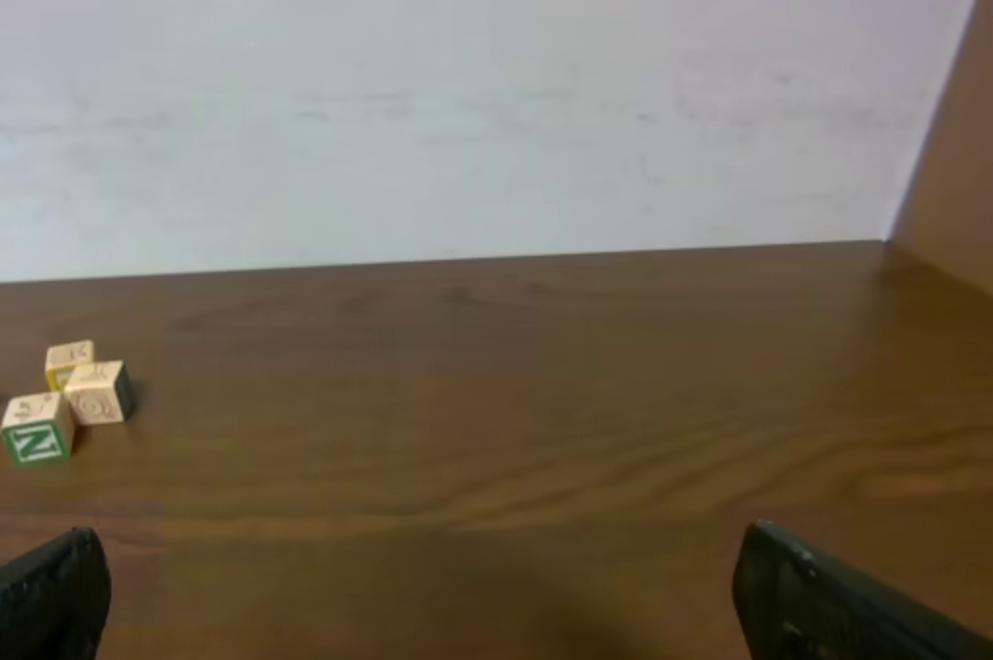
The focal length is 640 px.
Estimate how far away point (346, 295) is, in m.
0.56
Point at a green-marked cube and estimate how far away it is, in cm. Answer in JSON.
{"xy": [38, 428], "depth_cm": 36.1}
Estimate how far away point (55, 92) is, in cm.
51.9
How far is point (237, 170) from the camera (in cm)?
56.0
